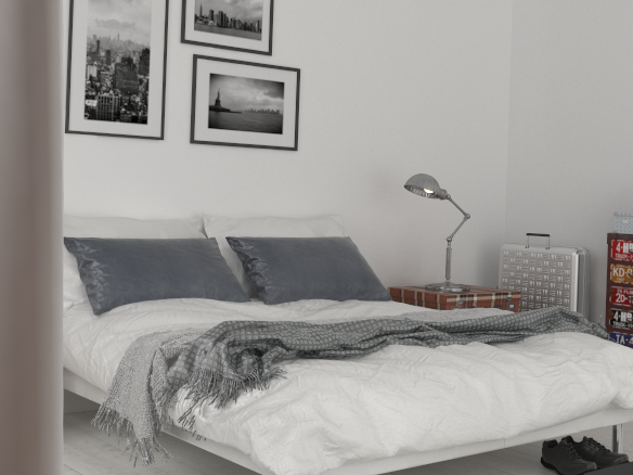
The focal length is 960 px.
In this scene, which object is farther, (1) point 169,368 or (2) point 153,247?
(2) point 153,247

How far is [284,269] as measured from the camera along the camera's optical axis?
16.0ft

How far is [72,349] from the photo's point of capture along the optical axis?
4052 millimetres

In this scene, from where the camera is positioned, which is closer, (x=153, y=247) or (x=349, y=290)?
(x=153, y=247)

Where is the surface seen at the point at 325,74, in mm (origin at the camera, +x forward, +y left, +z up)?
(5783, -56, 988)

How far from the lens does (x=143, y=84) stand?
504 centimetres

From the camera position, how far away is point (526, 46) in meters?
6.68

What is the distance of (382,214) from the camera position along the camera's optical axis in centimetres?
612

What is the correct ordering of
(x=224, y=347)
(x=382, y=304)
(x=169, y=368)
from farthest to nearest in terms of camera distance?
(x=382, y=304) → (x=169, y=368) → (x=224, y=347)

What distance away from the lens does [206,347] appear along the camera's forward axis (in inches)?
134

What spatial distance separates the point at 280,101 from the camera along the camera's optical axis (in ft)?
18.3

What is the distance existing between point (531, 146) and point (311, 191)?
180 cm

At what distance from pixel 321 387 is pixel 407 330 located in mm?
814

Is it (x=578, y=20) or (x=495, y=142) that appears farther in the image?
(x=495, y=142)

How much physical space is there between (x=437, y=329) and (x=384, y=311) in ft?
2.08

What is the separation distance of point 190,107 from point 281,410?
8.76ft

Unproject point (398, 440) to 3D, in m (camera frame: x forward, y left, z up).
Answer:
(3.07, -0.26, -0.64)

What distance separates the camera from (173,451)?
4119 mm

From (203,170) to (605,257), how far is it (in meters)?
2.68

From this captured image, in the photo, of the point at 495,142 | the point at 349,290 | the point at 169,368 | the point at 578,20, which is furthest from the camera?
the point at 495,142

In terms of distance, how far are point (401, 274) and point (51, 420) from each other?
5557 millimetres

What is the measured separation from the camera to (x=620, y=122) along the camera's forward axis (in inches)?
239

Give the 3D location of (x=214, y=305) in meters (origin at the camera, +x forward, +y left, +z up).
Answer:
(4.46, 0.47, -0.31)
